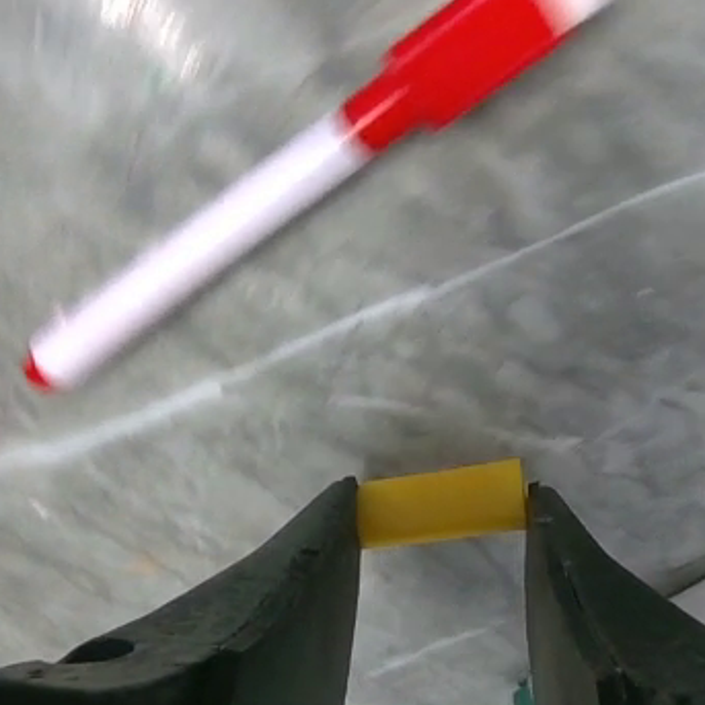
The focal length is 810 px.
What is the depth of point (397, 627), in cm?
17.6
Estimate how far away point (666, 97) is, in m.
0.123
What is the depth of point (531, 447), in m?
0.153
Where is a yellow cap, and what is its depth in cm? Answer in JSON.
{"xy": [475, 500], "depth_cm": 14.8}
